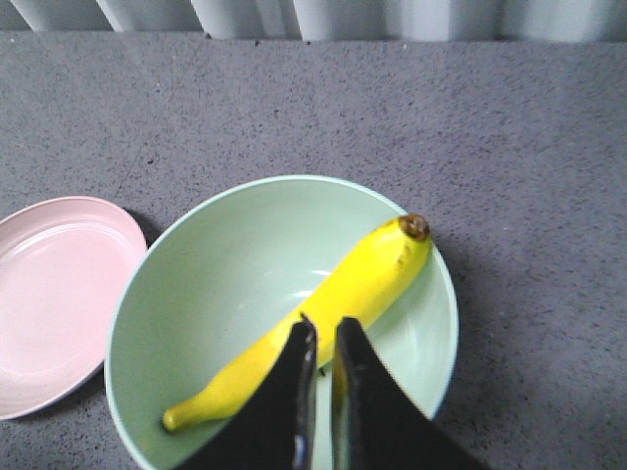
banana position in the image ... 323,317
